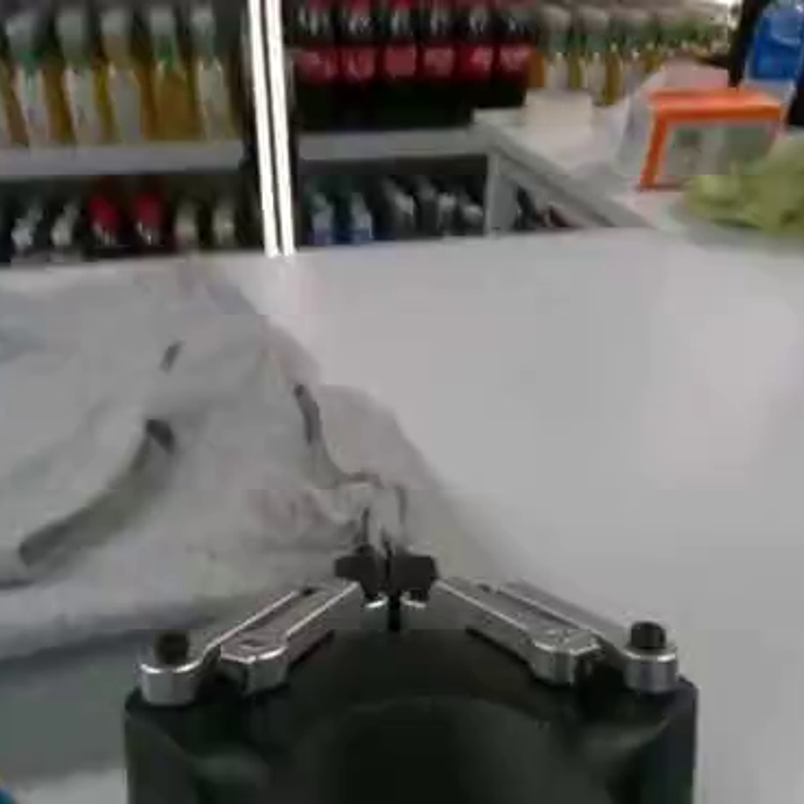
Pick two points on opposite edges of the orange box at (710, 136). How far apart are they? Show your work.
Real span: about 16.0 cm
Edge pixels: (622, 140), (775, 134)
Span in the image = sqrt((775 - 622)^2 + (140 - 134)^2) = 153 px
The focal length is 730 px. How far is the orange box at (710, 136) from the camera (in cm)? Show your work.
Depth = focal length * real span / span in the image = 730 * 16.0 / 153 = 76.3 cm
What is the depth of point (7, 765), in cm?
22.7
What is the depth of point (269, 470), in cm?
31.6
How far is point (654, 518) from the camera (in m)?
0.332
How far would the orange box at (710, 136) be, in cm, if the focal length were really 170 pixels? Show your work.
Depth = focal length * real span / span in the image = 170 * 16.0 / 153 = 17.8 cm
